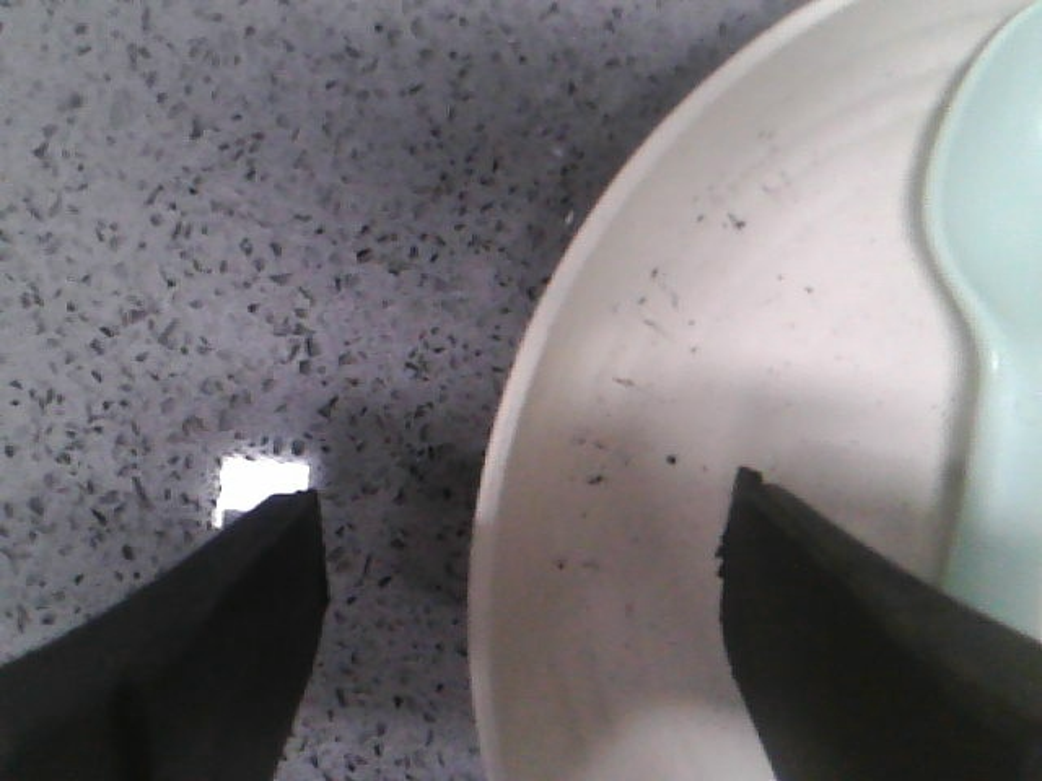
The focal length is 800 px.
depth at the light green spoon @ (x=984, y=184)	0.140 meters
